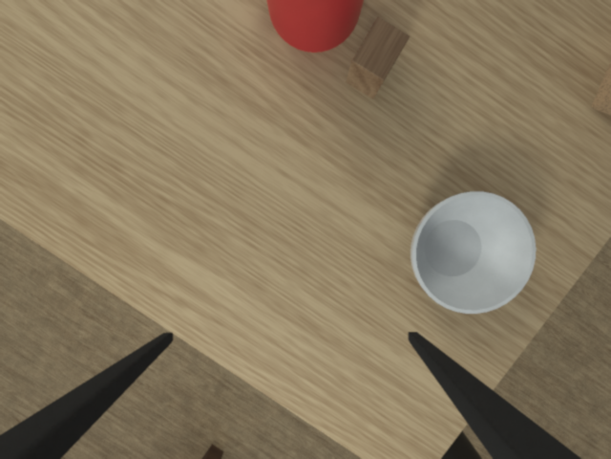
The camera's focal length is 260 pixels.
Question: what is distance between the surface at [141, 308] and the bowl @ [473, 251]
(Unit: centimetres)
Answer: About 32.4 centimeters.

Question: Distance between the surface at [508, 311] and the surface at [374, 82] please
(Unit: centimetres)
Answer: About 24.8 centimeters apart.

Question: Give the range difference of the surface at [45, 342] relative to the surface at [374, 82]. (Unit: centimetres)
Answer: Looks like 101.4 centimeters.

Question: Looking at this photo, what's the depth of the bowl @ [473, 251]? (Unit: centimetres)
Answer: Looks like 24.6 centimeters.

Question: Check whether the distance from the camera to the surface at [532, 207] is below 60 centimeters.
Answer: Yes

